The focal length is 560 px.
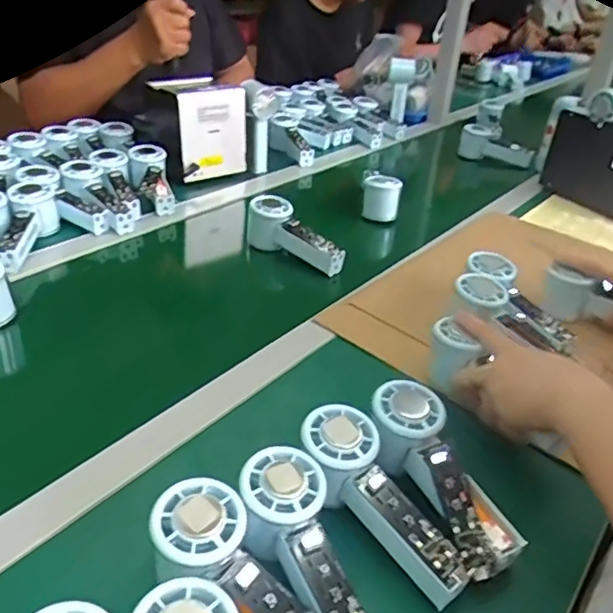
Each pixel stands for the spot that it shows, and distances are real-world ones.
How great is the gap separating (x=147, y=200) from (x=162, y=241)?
0.064 meters

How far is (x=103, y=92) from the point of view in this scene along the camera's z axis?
41.56 inches

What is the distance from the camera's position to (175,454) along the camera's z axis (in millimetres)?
505

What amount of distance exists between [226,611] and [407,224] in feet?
4.313

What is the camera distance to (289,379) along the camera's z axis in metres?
0.559

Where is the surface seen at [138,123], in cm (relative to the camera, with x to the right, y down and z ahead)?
(-29.3, -31.9, 98.2)

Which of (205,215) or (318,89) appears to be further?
(318,89)

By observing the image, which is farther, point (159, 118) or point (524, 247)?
point (159, 118)

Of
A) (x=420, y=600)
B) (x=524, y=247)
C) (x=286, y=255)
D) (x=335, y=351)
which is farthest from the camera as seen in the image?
(x=524, y=247)

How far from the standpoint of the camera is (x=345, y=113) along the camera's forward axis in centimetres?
116.9

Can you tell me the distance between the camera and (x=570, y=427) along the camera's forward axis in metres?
0.398

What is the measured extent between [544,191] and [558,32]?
1563 mm

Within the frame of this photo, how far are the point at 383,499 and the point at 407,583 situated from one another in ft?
0.183

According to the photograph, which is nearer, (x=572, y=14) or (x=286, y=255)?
(x=286, y=255)

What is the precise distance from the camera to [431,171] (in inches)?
54.55

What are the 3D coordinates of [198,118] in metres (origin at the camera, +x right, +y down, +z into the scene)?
(-0.168, -0.291, 0.877)

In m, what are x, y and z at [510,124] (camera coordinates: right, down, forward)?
(0.703, -0.627, 1.942)

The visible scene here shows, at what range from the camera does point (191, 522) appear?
1.126 ft

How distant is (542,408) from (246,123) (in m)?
0.693

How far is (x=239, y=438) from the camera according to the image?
500mm

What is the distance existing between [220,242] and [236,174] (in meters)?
0.119

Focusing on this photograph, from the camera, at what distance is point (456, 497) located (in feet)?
1.320

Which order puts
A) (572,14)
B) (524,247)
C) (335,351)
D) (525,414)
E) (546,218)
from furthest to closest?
1. (572,14)
2. (546,218)
3. (524,247)
4. (335,351)
5. (525,414)
